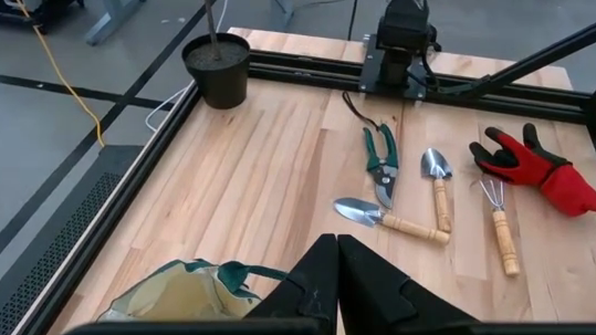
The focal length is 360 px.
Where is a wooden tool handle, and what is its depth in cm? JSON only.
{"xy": [510, 263], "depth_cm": 46.9}
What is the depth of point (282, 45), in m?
0.807
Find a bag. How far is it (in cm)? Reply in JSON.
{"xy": [196, 291], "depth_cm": 33.6}
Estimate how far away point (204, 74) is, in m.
0.612
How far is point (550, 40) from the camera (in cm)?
244.7
